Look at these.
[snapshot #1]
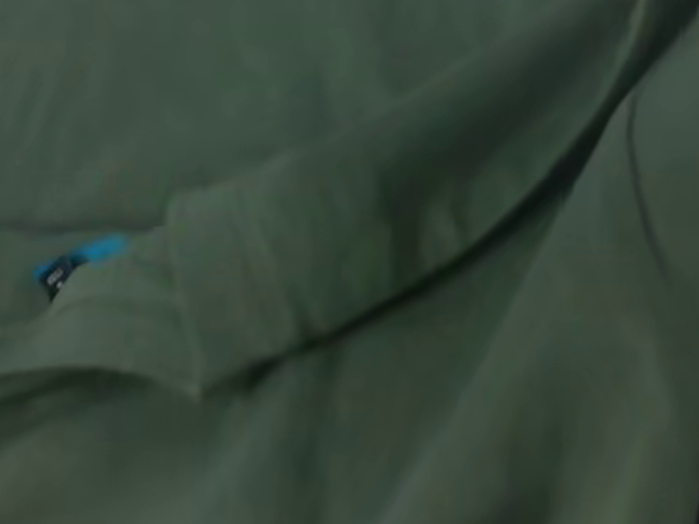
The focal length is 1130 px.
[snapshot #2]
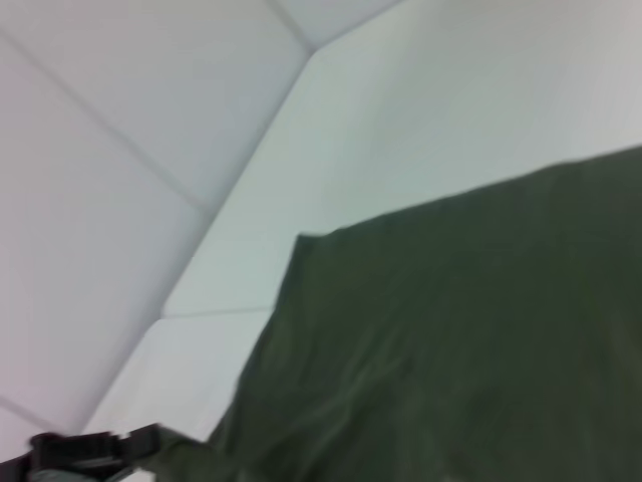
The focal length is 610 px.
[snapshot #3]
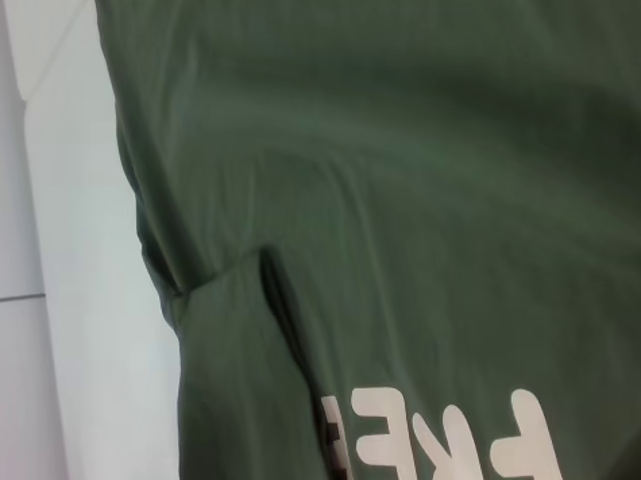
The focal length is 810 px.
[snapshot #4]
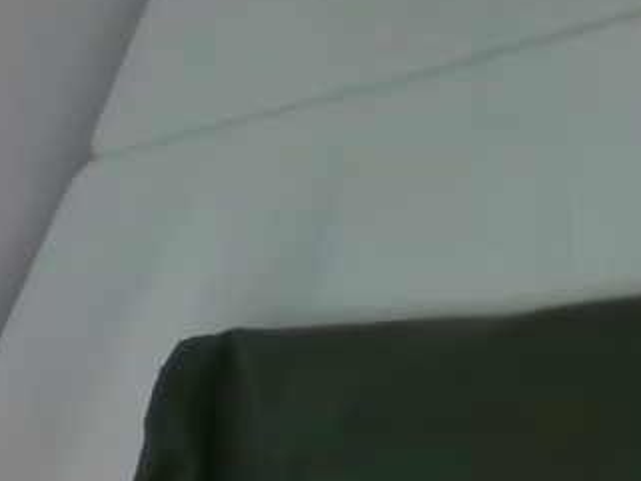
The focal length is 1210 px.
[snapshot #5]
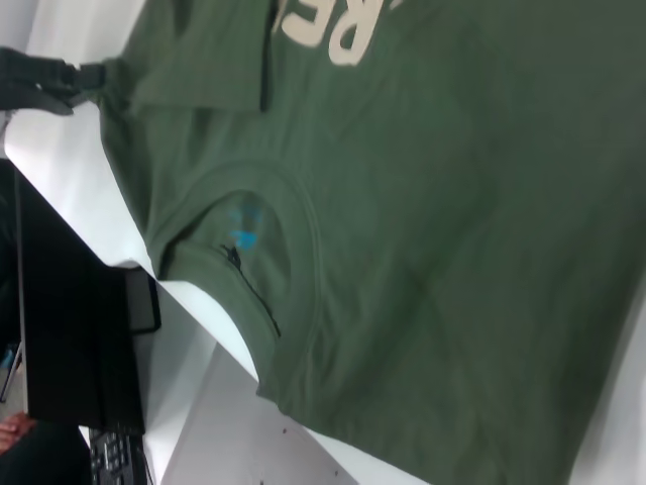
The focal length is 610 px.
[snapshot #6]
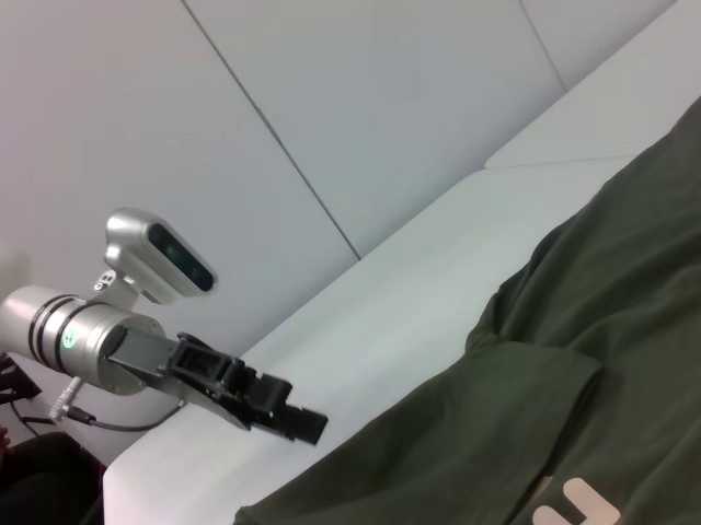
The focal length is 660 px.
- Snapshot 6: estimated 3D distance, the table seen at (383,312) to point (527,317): 8 inches
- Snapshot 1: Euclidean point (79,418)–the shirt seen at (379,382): 4 inches
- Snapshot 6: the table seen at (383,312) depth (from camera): 26 inches
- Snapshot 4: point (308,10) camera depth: 29 inches
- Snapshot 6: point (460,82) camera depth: 35 inches
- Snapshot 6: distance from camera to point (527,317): 19 inches
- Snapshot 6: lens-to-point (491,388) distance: 16 inches
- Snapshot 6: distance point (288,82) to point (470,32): 10 inches
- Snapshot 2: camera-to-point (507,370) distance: 16 inches
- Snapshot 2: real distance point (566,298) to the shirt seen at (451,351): 4 inches
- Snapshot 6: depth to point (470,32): 35 inches
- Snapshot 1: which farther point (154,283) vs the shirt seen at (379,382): Point (154,283)
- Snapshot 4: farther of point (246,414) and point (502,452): Point (246,414)
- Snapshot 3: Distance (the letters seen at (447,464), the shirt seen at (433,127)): 5 inches
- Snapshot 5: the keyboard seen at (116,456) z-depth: 34 inches
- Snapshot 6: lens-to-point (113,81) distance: 29 inches
